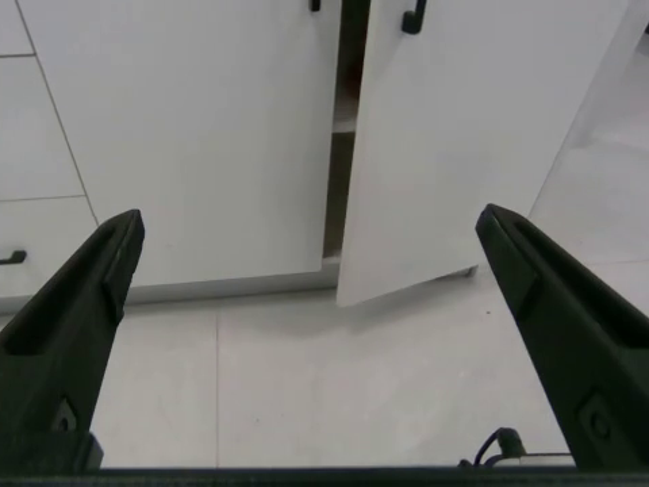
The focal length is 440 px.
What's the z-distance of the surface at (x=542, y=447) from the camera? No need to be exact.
29 inches

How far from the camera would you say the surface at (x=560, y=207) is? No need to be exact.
48 inches

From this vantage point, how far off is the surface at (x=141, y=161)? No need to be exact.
25 inches

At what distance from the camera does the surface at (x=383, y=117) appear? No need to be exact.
26 inches

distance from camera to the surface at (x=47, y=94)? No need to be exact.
22 inches

